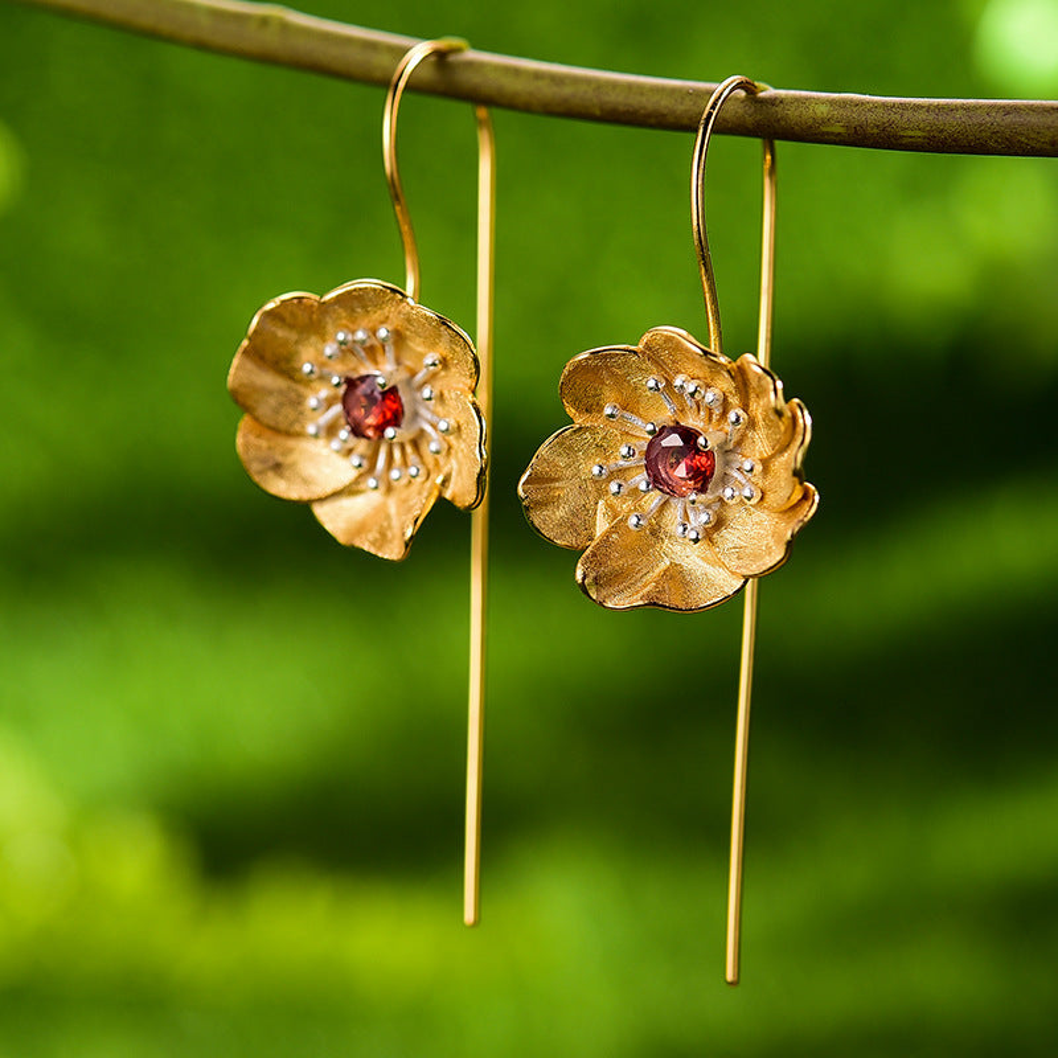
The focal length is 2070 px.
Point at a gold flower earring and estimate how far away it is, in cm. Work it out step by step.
Position in the image: (684, 474)
Edge pixels: (724, 83), (730, 983)
Size in pixels = √((730 − 724)² + (983 − 83)²) = 900 px
True size ≈ 4.8 cm
Distance from the camera = focal length × true size ÷ size in pixels = 2070 × 4.8 ÷ 900 = 11.0 cm
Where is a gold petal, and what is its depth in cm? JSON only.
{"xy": [653, 570], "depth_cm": 11.3}
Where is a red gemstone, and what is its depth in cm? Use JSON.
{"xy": [679, 462], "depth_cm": 11.1}
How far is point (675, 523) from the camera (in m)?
0.113
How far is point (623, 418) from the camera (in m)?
0.113
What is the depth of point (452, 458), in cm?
11.7
